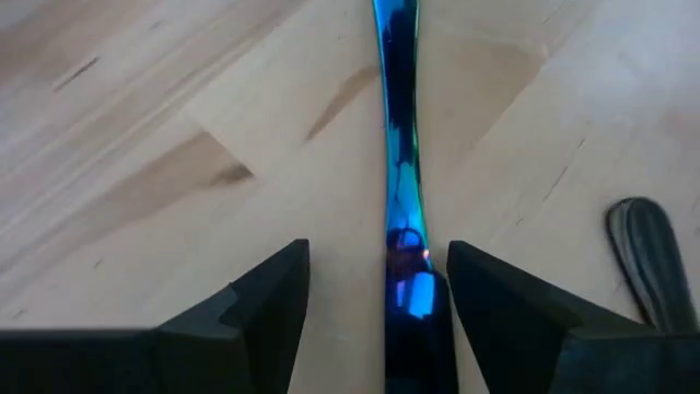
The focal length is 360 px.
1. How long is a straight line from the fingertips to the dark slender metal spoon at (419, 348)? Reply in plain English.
Measured at the fingertips, my distance to the dark slender metal spoon at (419, 348) is 3 centimetres.
